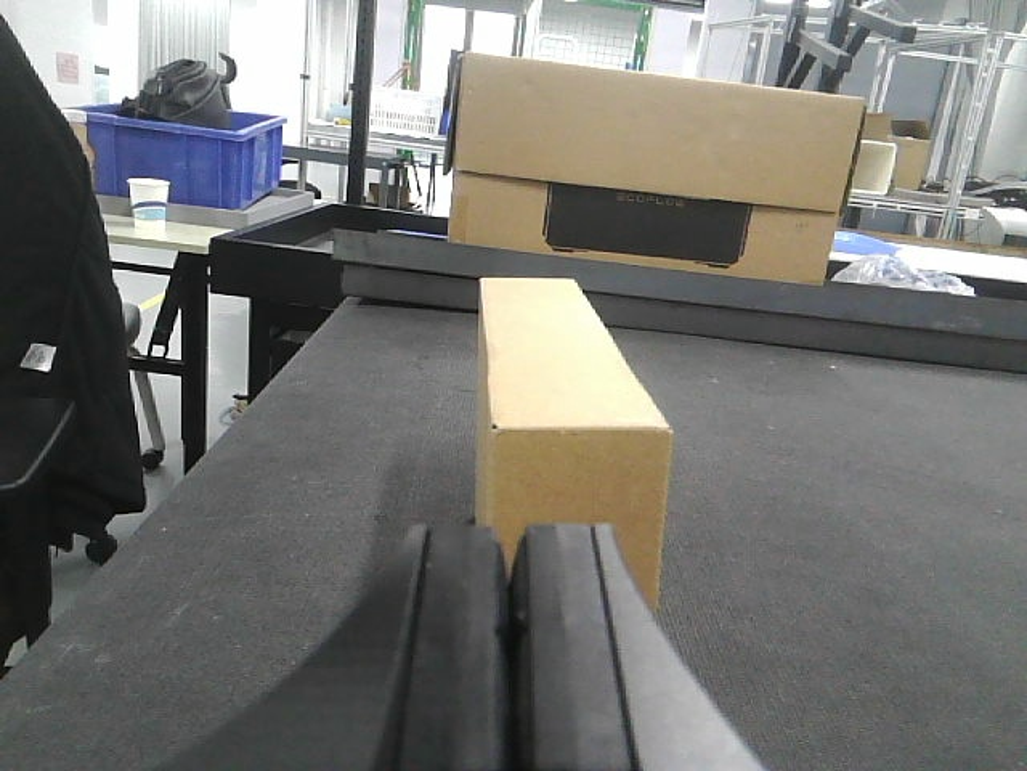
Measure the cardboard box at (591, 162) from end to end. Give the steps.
Actual size ≈ 46.8 cm
Edges: (453, 147), (847, 192)
Size in pixels = √((847 − 453)² + (192 − 147)²) = 397 px
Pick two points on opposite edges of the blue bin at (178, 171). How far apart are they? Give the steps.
Actual size ≈ 15.1 cm
Edges: (177, 202), (182, 123)
Size in pixels = √((182 − 177)² + (202 − 123)²) = 79 px
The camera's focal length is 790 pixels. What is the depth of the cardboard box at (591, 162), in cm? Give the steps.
Distance from the camera = focal length × actual size / size in pixels = 790 × 46.8 / 397 = 93.1 cm
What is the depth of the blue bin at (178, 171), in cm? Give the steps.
Distance from the camera = focal length × actual size / size in pixels = 790 × 15.1 / 79 = 151.0 cm
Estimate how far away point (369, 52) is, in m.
1.96
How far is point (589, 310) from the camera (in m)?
0.37
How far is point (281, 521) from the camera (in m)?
0.46
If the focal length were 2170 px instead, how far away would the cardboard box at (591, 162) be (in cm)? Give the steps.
Distance from the camera = focal length × actual size / size in pixels = 2170 × 46.8 / 397 = 255.8 cm
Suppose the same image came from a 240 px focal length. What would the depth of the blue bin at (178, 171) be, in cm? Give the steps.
Distance from the camera = focal length × actual size / size in pixels = 240 × 15.1 / 79 = 45.9 cm
